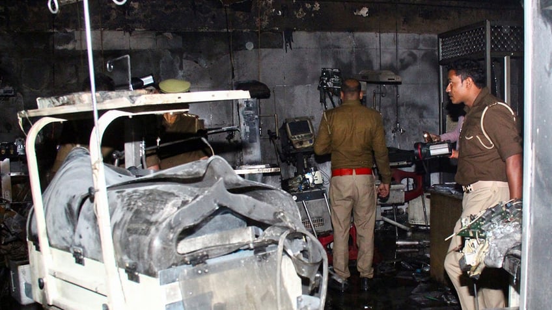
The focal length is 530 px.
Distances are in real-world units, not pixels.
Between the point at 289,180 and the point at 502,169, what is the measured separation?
2881 mm

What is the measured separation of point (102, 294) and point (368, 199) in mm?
3179

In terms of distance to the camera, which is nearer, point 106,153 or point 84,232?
point 84,232

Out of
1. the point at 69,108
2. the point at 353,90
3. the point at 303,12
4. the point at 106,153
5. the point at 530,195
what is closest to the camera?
the point at 530,195

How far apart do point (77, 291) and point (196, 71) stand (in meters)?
4.69

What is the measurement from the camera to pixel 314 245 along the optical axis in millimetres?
2498

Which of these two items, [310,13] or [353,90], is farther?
[310,13]

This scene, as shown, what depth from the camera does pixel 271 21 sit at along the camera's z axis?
7.14m

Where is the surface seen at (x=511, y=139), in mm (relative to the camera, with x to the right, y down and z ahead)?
(1445, -96, 3219)

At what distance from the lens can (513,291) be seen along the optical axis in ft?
8.52

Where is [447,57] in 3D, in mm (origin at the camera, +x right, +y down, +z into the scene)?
(2398, -1365, 7348)

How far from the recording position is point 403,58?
25.3 ft

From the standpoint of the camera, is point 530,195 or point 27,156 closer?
point 530,195

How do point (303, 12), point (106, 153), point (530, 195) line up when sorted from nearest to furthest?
point (530, 195)
point (106, 153)
point (303, 12)

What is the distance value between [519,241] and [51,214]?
2278 millimetres

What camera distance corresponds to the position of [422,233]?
21.1 ft

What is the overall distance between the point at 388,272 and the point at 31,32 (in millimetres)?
5006

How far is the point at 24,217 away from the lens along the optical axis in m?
5.28

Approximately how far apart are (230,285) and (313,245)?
0.46 meters

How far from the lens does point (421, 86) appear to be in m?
7.79

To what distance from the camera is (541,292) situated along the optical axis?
208 centimetres

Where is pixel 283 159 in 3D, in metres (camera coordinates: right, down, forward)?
(0.10, 0.06, 7.11)

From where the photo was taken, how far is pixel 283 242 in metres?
2.26
